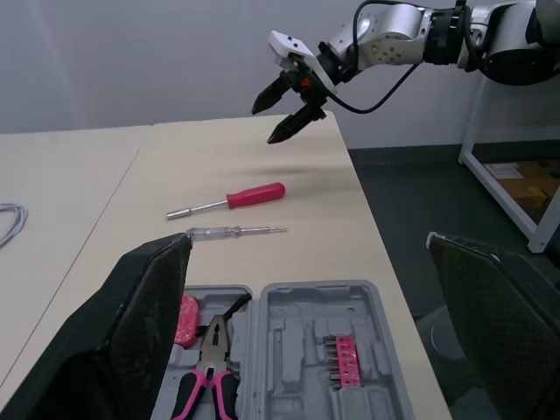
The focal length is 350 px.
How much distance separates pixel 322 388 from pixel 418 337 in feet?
0.35

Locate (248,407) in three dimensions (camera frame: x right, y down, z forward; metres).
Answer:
(-0.025, 0.150, 0.265)

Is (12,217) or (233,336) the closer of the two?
(233,336)

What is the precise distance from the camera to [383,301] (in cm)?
35.2

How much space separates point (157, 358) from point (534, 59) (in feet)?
1.33

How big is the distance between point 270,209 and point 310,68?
0.19 m

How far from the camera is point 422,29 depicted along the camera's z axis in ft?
1.24

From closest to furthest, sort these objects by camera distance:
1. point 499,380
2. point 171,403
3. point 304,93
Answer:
point 499,380 → point 171,403 → point 304,93

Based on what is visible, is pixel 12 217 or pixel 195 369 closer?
pixel 195 369

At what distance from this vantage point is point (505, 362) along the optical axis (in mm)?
69

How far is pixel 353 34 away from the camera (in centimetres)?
40.1

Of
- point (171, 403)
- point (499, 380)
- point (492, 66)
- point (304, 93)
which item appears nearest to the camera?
point (499, 380)

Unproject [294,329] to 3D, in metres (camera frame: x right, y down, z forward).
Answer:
(0.012, 0.107, 0.317)

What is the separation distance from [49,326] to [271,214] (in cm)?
27.8

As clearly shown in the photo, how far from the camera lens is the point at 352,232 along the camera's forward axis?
436mm

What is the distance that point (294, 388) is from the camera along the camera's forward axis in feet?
0.92

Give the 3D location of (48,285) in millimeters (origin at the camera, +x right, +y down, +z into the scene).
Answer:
(-271, 85, 398)

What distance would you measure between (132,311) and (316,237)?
1.228 ft

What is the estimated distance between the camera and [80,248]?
1.454 feet

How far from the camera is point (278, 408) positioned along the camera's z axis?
0.27 metres

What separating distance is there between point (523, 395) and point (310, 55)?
399mm

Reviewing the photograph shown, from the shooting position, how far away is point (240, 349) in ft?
1.00

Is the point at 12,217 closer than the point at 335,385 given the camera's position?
No
